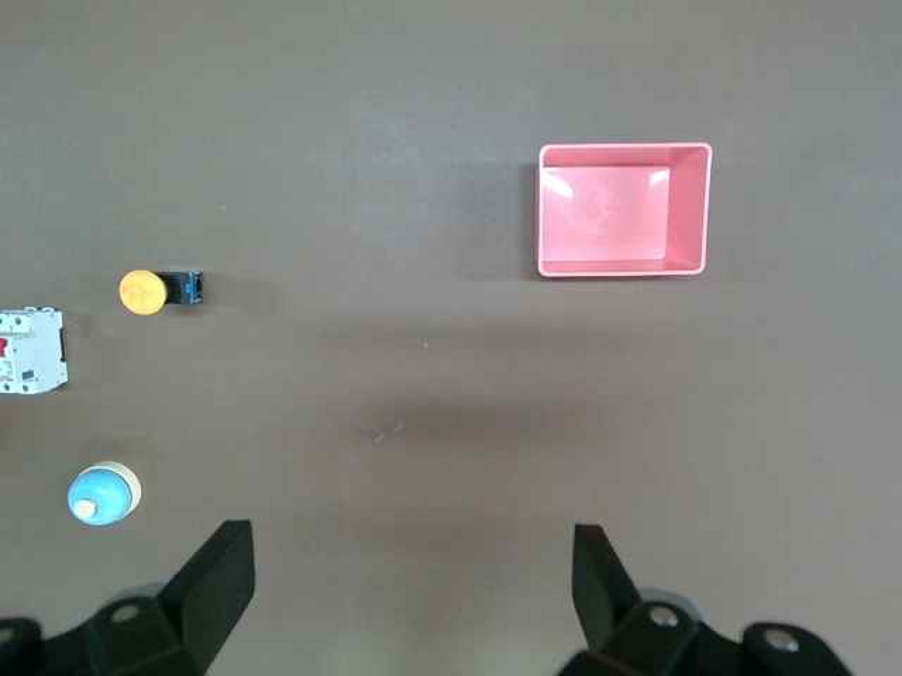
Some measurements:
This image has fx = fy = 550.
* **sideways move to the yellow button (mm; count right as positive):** -255
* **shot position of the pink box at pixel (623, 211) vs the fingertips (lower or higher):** higher
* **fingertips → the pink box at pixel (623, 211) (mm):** 444
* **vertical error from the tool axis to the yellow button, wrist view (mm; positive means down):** -65
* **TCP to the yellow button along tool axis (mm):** 315
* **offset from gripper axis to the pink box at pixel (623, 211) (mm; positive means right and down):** 178, -141
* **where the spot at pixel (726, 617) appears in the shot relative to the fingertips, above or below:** below
